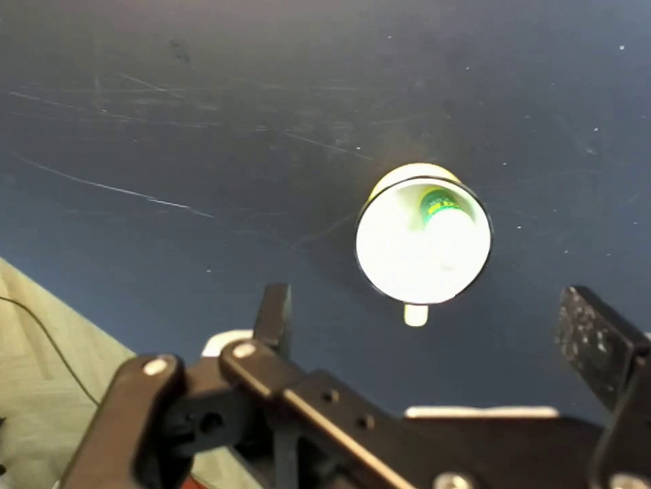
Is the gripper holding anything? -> No, the gripper is open and isn't holding anything.
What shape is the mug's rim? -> The mug's rim is round.
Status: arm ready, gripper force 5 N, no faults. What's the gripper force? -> The gripper force is 5 N.
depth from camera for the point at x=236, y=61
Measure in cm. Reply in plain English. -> Roughly 41.0 cm from the viewpoint.
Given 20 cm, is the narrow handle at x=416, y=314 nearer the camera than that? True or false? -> False
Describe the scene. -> A white mug with a dark rim sits on a dark, scratched surface, with a green and white object inside it. Black gripper parts reach in from the bottom of the view, and a pale wood-look surface with a thin dark cable shows at the lower left.
